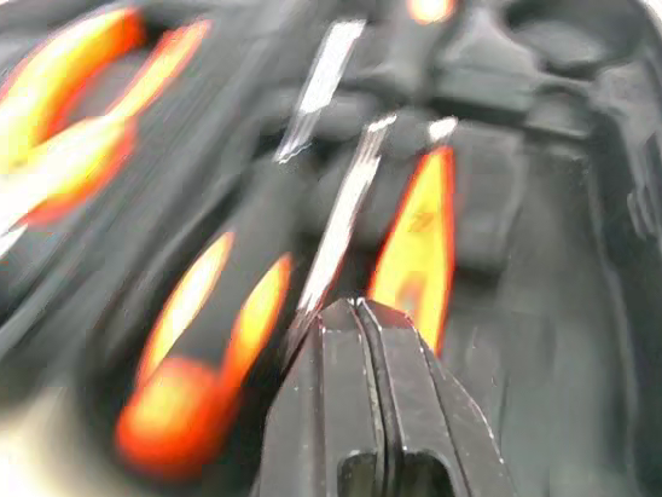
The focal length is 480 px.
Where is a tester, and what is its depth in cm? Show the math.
Location: (414, 247)
Endpoints: (387, 239), (455, 252)
Size in the image = sqrt((455 - 387)**2 + (252 - 239)**2) = 69 px
Physical size ~ 2.0 cm
Depth = focal length * physical size / size in the image = 480 * 2.0 / 69 = 13.9 cm
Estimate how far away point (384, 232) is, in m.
0.135
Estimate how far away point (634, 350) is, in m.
0.126
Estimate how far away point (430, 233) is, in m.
0.131
